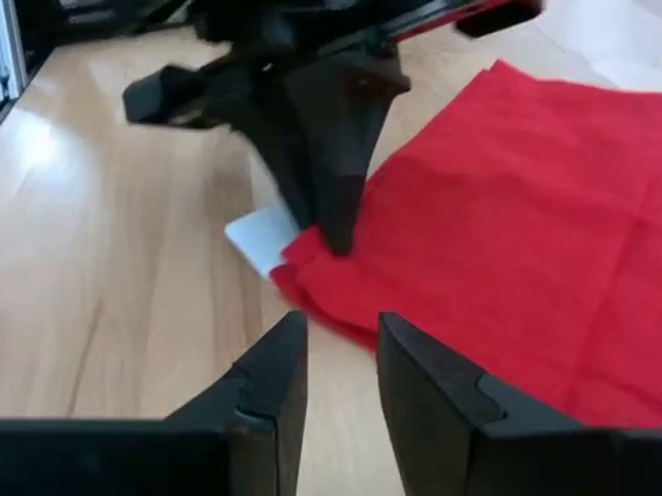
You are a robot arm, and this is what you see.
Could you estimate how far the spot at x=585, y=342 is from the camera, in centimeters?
16.0 cm
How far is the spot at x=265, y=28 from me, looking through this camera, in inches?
6.6 in
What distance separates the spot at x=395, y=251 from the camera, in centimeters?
19.7 cm
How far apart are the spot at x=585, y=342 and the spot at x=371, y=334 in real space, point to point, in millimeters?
74 mm
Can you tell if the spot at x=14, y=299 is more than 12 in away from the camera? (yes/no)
no
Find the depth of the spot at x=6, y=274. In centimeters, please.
20.4 cm
